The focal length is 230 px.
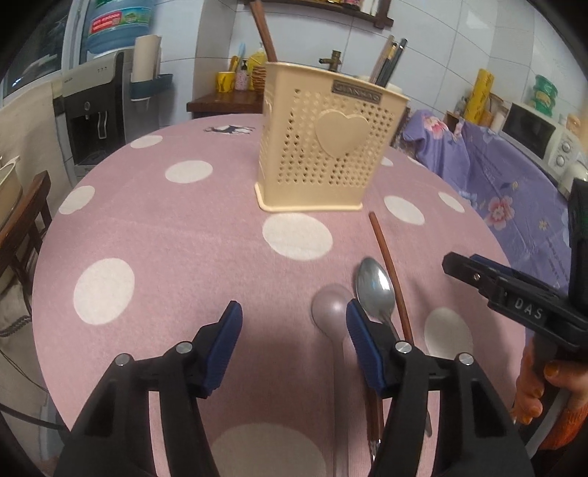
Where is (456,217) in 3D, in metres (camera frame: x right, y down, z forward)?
(0.303, -0.054, 0.341)

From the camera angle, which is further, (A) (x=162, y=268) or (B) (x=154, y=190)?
(B) (x=154, y=190)

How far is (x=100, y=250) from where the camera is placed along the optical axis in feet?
0.532

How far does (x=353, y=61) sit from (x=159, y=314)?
50.82 inches

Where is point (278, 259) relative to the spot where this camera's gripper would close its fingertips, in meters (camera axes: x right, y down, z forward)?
(-0.014, -0.023, 0.068)

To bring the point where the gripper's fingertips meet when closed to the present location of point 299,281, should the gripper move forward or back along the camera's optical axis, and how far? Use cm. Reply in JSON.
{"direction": "forward", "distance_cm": 5.6}

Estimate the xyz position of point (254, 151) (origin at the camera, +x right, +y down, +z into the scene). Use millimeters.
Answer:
(-68, -160, 354)

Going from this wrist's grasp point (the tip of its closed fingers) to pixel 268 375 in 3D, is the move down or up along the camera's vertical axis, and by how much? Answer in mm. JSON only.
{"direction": "down", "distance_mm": 49}

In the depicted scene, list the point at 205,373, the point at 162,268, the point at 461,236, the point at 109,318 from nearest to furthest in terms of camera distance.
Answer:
the point at 205,373, the point at 109,318, the point at 162,268, the point at 461,236

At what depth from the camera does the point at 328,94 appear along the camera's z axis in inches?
6.23

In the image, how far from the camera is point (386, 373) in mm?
66

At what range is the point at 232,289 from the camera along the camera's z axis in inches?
6.68

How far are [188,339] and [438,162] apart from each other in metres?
0.927

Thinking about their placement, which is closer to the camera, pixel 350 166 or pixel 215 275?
pixel 215 275

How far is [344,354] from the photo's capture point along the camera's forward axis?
14.7cm

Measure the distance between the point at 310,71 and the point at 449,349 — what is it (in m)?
0.269

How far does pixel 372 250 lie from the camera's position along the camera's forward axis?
0.756 ft

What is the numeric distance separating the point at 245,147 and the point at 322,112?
228 mm

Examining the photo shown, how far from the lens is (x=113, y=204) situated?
0.687 ft

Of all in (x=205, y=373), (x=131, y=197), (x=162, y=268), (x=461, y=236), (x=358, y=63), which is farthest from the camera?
(x=358, y=63)

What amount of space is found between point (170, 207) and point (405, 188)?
0.378 metres

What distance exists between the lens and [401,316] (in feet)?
0.575

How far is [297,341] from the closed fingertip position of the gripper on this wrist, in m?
0.037

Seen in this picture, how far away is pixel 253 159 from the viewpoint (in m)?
0.333

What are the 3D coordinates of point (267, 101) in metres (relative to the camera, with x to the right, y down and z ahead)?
(-0.026, -0.139, 0.184)
